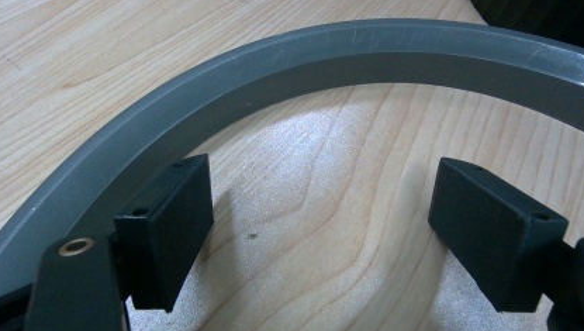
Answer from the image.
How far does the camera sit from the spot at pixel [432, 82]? 12.8 centimeters.
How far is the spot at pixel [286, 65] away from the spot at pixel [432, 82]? 6.4 centimeters.
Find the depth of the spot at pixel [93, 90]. 12.8 centimeters.
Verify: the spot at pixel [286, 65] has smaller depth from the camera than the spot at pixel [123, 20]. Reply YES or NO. YES.
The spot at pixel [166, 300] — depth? 6.4 centimeters.
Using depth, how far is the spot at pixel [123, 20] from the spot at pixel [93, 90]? 4.5 centimeters.
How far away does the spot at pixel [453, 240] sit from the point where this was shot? 8.2 centimeters.
